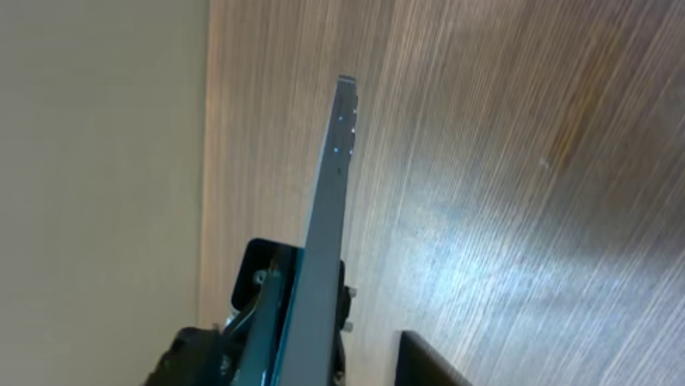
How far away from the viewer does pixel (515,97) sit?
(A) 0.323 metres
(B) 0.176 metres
A
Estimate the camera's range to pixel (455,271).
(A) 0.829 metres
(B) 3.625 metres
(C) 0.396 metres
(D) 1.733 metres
C
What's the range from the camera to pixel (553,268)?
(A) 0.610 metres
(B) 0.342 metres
B
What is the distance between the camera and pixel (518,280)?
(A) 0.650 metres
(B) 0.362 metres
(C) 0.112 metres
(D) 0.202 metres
B
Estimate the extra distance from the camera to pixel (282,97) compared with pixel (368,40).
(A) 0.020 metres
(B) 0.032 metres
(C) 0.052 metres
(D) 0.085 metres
D
